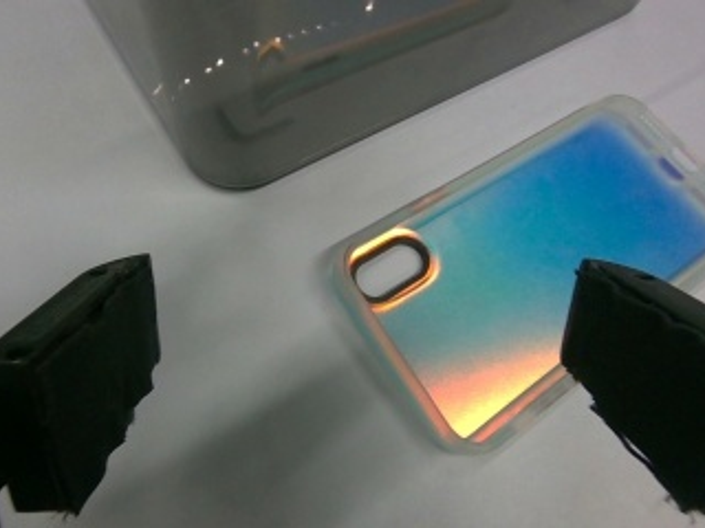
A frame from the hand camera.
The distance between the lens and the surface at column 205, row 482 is 5.1 inches.
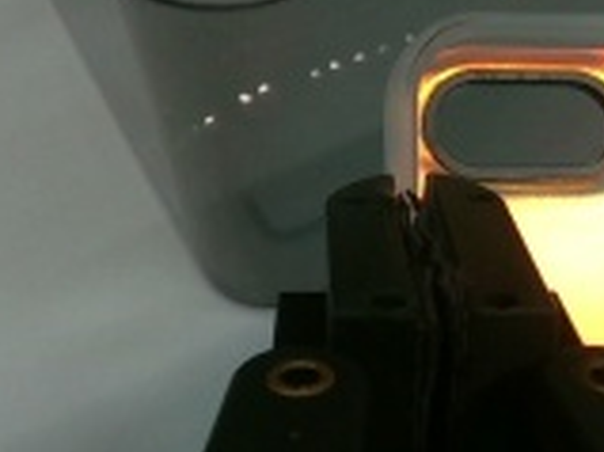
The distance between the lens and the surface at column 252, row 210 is 6.9 inches.
